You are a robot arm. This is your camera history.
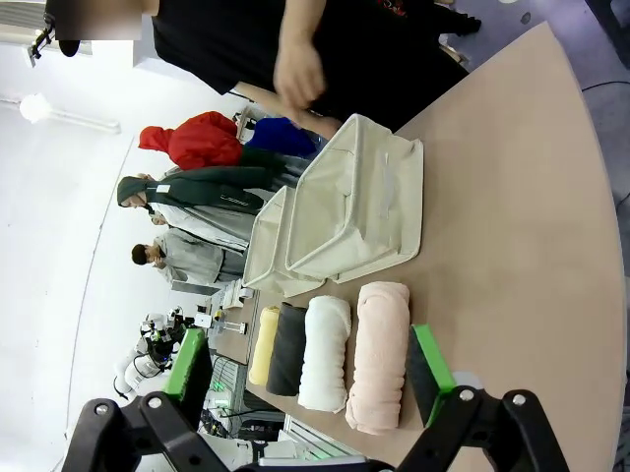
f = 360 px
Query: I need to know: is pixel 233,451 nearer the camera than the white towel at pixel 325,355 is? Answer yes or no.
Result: no
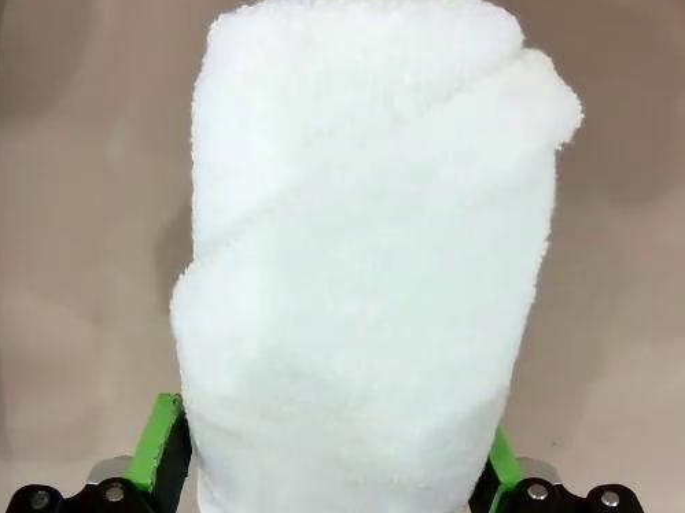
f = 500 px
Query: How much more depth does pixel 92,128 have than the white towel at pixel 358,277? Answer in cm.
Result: 6.2 cm behind.
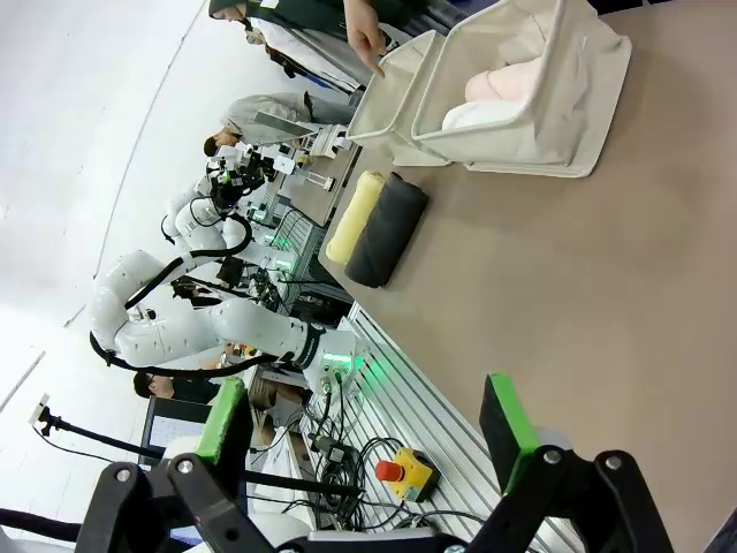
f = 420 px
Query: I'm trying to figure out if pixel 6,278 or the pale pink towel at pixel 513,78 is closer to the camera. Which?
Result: The pale pink towel at pixel 513,78 is the nearer one.
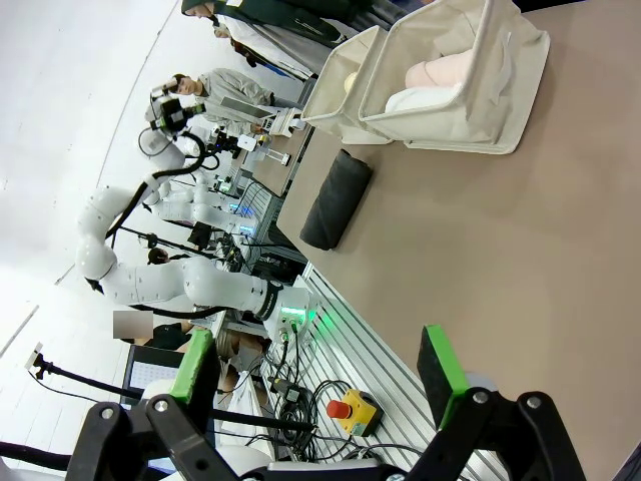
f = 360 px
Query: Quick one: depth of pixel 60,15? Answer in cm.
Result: Somewhere near 291.1 cm.
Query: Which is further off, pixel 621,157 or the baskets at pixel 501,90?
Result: I'd go with the baskets at pixel 501,90.
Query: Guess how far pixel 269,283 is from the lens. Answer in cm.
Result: Somewhere near 110.9 cm.
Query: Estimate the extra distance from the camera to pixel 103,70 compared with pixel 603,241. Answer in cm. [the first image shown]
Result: About 284.6 cm.
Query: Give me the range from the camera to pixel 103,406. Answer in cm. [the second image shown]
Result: 18.3 cm.
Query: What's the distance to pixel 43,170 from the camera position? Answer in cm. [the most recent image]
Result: Somewhere near 341.9 cm.
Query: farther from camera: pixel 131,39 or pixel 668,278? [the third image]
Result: The farther one is pixel 131,39.
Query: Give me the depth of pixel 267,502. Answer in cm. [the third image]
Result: About 116.8 cm from the camera.
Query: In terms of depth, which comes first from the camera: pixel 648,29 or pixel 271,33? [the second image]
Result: I'd say pixel 271,33.
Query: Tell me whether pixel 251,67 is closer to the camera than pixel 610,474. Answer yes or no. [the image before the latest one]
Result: no
